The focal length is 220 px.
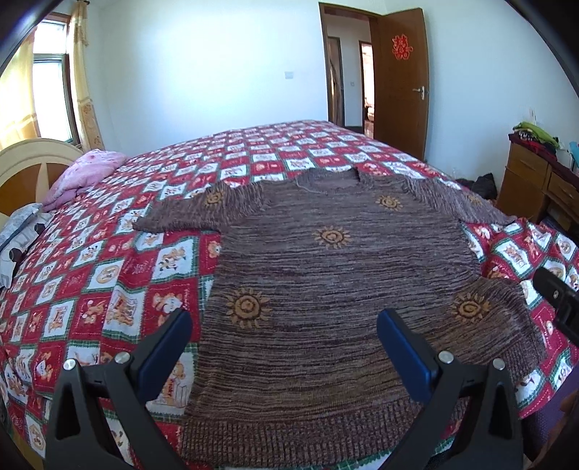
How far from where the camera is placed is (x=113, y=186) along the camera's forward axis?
2.491ft

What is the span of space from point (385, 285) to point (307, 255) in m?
0.112

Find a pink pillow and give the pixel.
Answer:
(86,173)

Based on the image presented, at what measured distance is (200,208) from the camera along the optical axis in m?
0.437

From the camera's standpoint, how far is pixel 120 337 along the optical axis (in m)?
0.203

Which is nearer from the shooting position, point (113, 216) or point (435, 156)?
point (113, 216)

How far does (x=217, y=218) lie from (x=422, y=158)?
8.145 ft

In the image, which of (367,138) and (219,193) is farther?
(367,138)

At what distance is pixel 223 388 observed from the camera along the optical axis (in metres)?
0.180

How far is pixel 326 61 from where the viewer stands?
71.47 inches

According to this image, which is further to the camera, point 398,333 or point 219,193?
point 219,193

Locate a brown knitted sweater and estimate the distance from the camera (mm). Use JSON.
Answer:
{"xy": [325, 282], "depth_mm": 264}

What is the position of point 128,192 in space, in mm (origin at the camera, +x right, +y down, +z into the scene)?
(-539, -189, 619)

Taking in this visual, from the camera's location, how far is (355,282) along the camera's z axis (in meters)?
0.260

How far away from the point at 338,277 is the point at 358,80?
15.331ft

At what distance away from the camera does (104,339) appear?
192 millimetres

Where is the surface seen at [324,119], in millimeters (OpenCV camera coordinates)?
(476, -1475, 2245)

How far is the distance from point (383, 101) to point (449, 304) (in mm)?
2992

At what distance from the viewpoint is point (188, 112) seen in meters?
1.870
